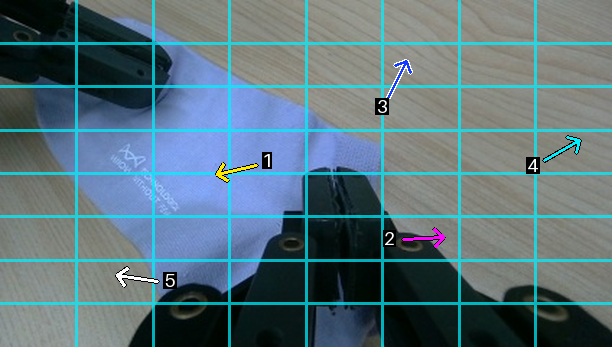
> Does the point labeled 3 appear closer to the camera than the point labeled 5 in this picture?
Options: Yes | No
No
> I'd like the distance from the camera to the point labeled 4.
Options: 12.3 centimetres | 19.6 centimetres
12.3 centimetres
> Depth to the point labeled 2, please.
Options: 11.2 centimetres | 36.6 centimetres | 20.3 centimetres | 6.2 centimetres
11.2 centimetres
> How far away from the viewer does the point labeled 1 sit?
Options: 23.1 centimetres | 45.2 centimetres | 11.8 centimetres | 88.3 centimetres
11.8 centimetres
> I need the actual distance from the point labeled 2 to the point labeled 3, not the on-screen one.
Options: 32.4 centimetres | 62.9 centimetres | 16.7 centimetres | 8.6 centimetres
8.6 centimetres
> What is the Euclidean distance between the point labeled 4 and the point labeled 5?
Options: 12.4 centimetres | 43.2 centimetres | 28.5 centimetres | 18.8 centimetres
18.8 centimetres
